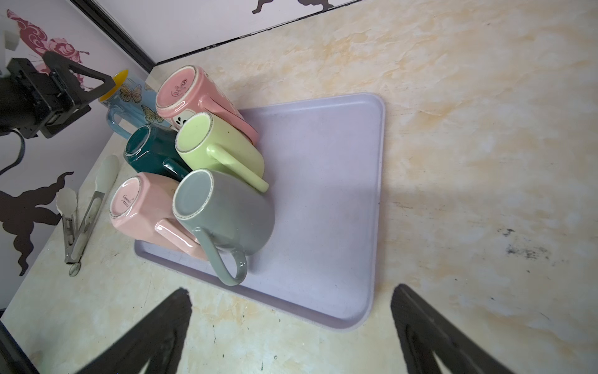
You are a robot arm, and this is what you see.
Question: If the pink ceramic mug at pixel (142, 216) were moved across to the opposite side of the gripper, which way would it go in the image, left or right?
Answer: Right

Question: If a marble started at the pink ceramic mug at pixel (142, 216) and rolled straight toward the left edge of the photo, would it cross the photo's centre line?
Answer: No

